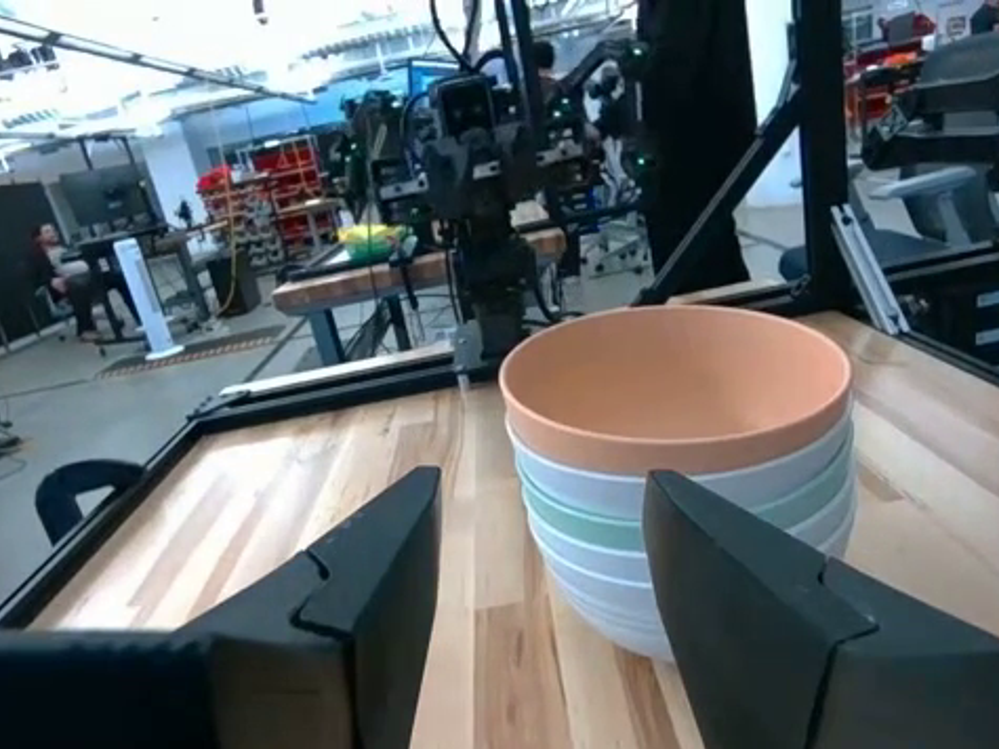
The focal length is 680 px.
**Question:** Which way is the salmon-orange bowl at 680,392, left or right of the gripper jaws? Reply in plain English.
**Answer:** The answer is right.

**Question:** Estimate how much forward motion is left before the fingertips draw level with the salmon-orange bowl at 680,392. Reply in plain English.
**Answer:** Roughly 24.5 centimeters.

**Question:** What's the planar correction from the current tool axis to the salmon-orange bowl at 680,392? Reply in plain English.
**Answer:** Move the gripper 8.9 centimeters to the right and 7.3 centimeters down.

